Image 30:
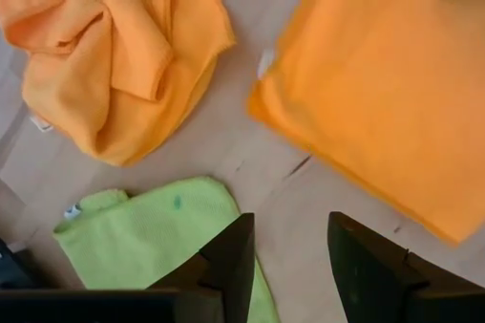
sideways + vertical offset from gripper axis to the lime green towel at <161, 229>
left: 98 mm; down: 85 mm

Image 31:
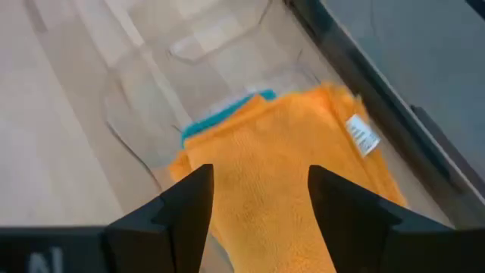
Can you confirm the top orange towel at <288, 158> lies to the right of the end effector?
yes

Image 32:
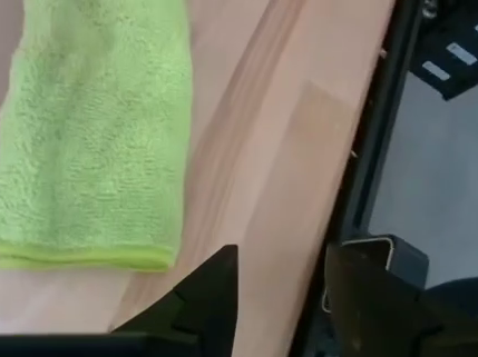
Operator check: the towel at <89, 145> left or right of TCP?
left

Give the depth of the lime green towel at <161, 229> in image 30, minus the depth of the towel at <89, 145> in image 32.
110 mm

